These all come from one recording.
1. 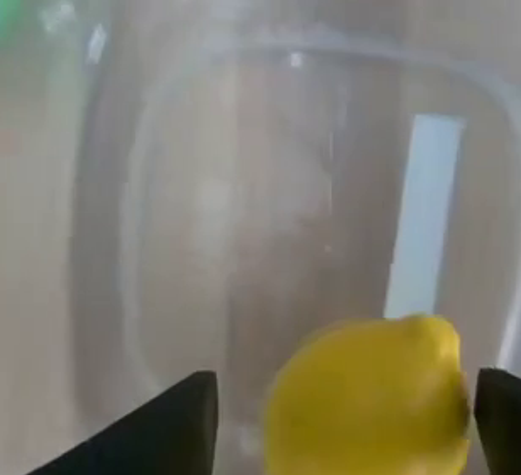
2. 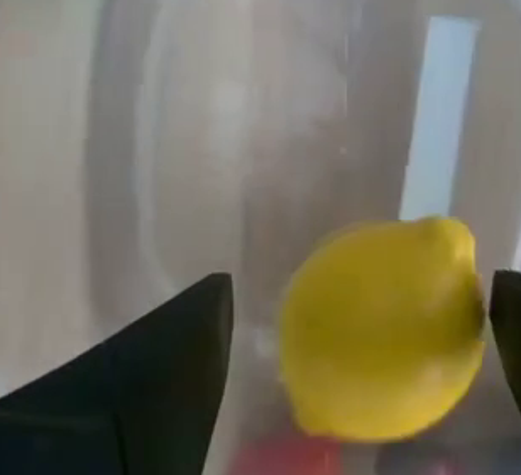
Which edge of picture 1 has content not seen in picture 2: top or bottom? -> top
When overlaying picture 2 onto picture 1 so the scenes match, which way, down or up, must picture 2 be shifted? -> down
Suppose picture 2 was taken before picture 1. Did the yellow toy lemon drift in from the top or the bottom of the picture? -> the top
